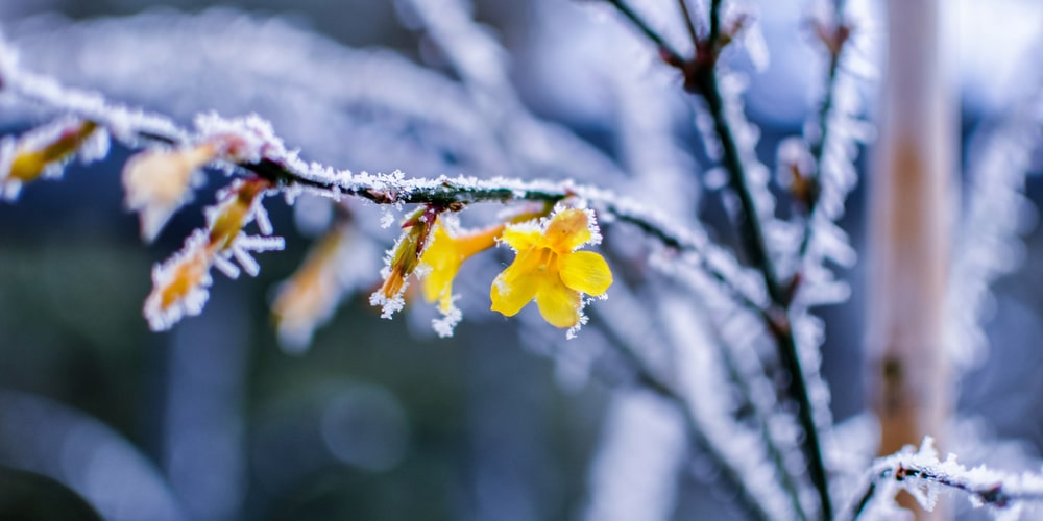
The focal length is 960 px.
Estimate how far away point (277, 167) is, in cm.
14.0
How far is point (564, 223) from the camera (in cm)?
14.5
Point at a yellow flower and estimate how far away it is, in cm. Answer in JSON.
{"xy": [552, 268], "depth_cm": 15.2}
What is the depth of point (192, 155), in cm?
13.8
